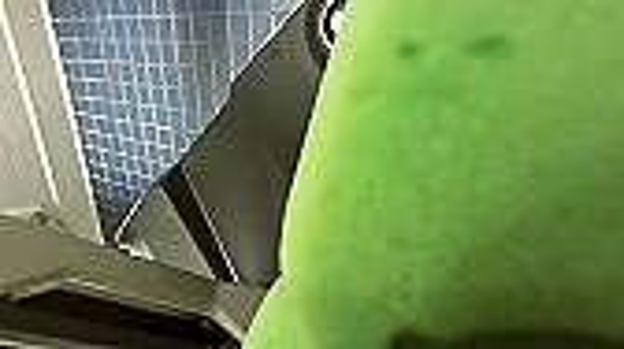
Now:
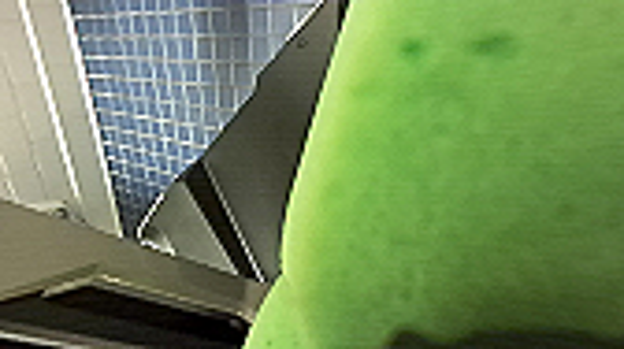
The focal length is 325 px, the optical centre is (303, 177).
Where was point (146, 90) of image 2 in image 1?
[128, 94]
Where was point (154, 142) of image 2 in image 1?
[135, 146]
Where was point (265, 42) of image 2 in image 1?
[246, 50]
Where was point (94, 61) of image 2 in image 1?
[75, 64]
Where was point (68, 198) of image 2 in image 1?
[46, 202]
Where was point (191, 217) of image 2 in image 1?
[169, 221]
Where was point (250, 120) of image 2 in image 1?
[227, 125]
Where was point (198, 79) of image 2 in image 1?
[180, 83]
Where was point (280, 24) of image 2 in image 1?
[261, 31]
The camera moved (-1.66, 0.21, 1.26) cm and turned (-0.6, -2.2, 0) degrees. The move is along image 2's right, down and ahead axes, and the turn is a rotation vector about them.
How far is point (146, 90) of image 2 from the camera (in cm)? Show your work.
Match in image 1: (128, 94)
Lens distortion: small
With the camera's turn undone = (128, 94) rotated by (0.6, 2.2, 0) degrees = (143, 92)
Parallax in x = 143 − 146 = -3 px, too small to triangulate
Estimated depth ≈ 87.6 cm
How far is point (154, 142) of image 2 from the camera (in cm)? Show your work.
Match in image 1: (135, 146)
Lens distortion: small
With the camera's turn undone = (135, 146) rotated by (0.6, 2.2, 0) degrees = (150, 143)
Parallax in x = 150 − 154 = -4 px, too small to triangulate
Estimated depth ≈ 93.4 cm
